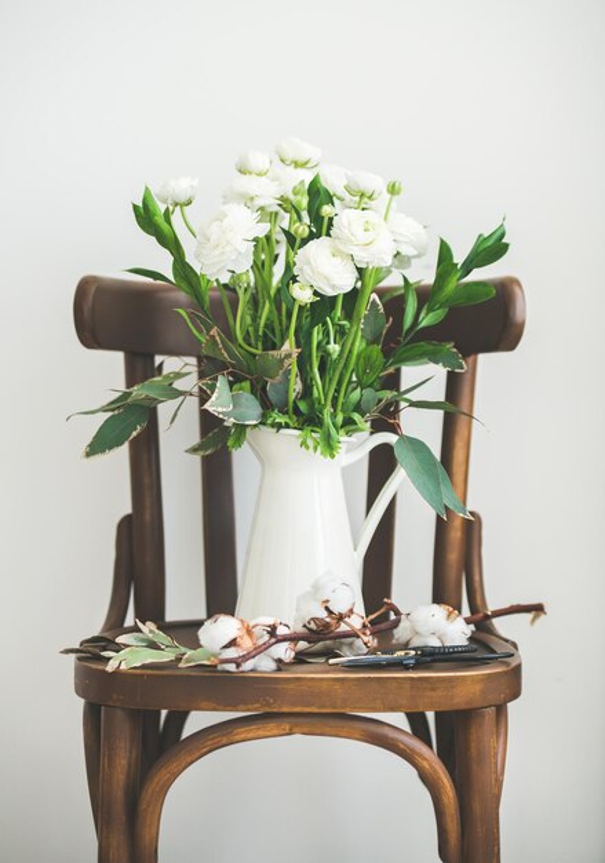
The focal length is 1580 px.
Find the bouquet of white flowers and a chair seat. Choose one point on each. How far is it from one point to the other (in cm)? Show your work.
Bouquet of white flowers: pixel (305, 308), depth ≈ 152.3 cm
Chair seat: pixel (303, 683), depth ≈ 132.1 cm
Gap in the image plane ≈ 32.8 cm
Depth gap = 152.3 - 132.1 = 20.2 cm
Total distance = √(gap in the image plane² + depth gap²) = √(32.8² + 20.2²) = 38.5 cm
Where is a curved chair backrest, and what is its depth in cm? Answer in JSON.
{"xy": [170, 334], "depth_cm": 174.4}
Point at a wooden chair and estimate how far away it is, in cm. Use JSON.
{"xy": [298, 689], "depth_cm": 132.2}
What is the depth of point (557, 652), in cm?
190.9
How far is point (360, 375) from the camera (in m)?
1.521
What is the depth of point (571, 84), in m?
1.906
